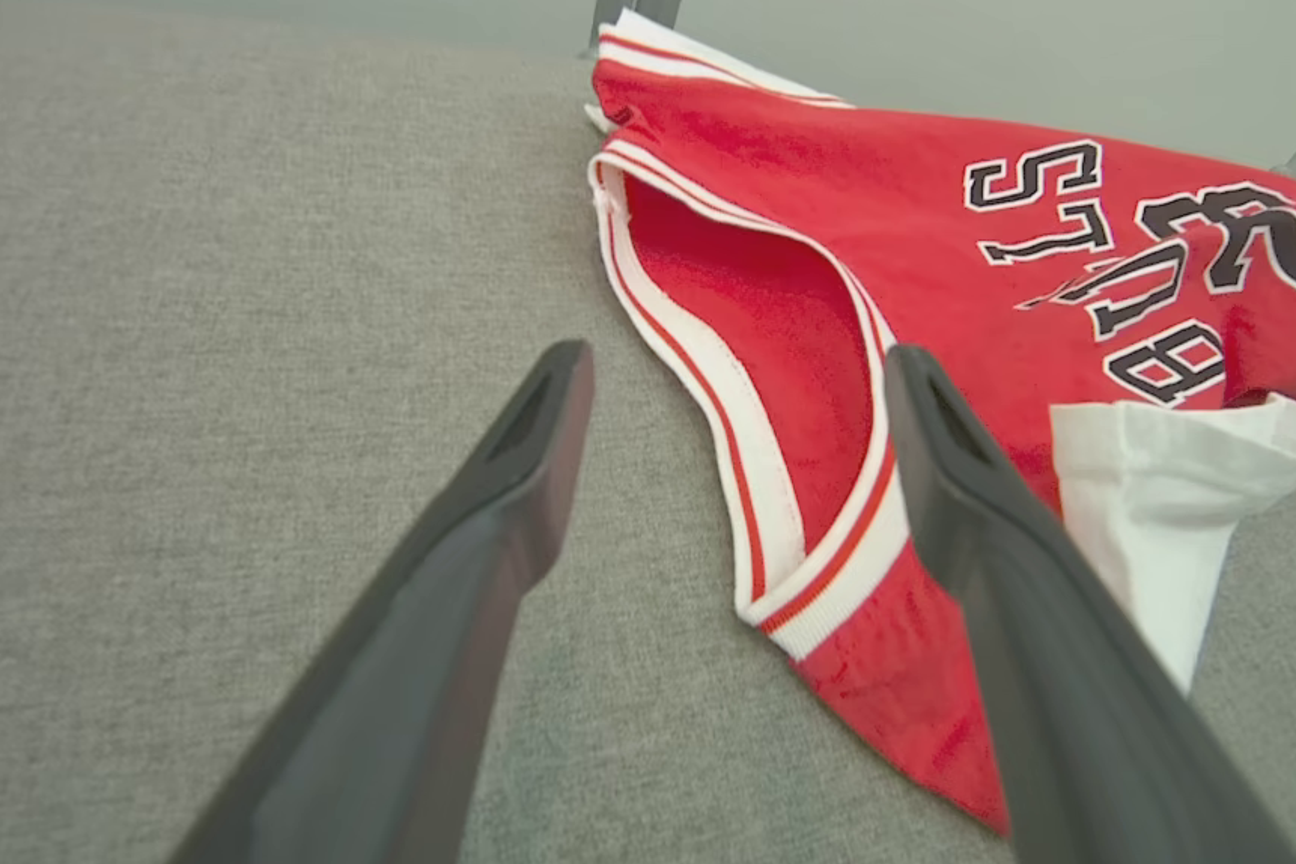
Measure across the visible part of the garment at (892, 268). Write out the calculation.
Real size ≈ 26.2 cm
Endpoints: (622, 19), (1220, 570)
Size in pixels = √((1220 - 622)² + (570 - 19)²) = 813 px
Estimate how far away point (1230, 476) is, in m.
0.188
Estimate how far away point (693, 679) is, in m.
0.162
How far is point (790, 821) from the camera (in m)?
0.150
